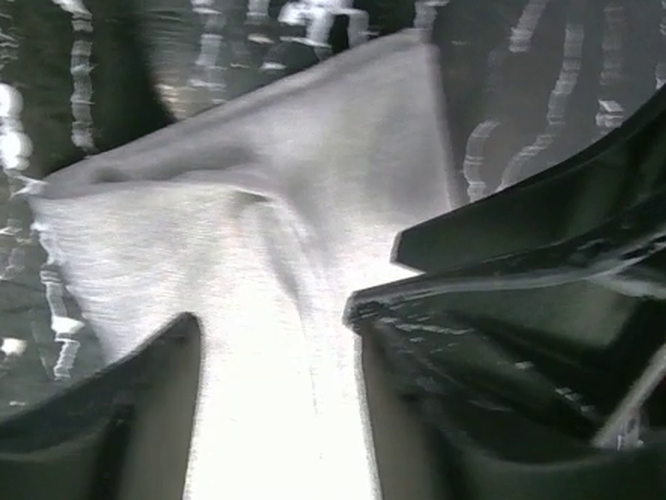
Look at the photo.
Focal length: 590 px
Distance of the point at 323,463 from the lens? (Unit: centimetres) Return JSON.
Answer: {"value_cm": 30}
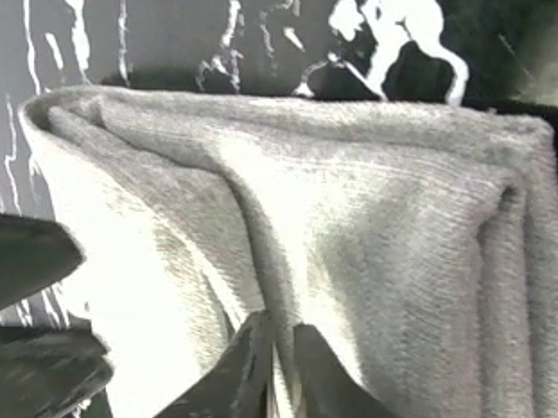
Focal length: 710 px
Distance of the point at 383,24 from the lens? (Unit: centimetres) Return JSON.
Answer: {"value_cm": 12}
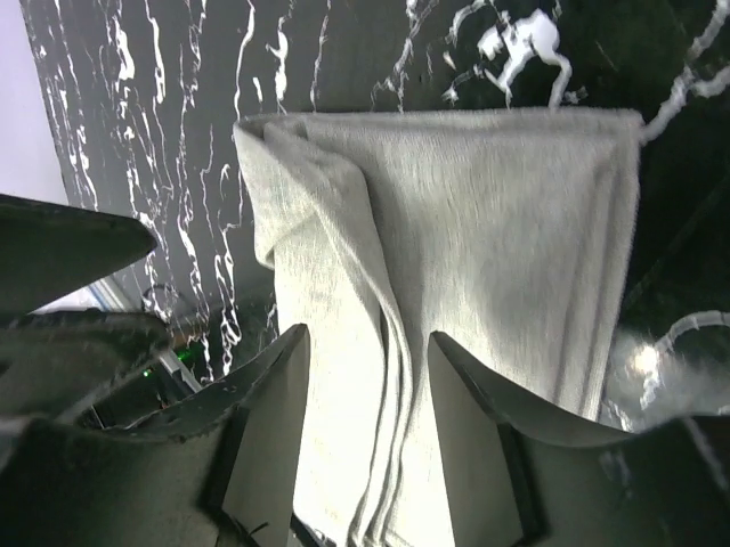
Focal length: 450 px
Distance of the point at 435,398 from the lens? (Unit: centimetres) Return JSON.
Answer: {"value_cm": 13}
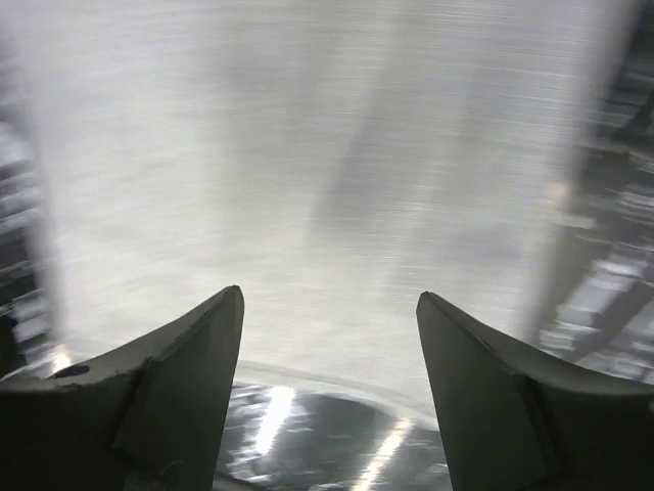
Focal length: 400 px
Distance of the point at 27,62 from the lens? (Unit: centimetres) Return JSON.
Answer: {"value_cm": 19}
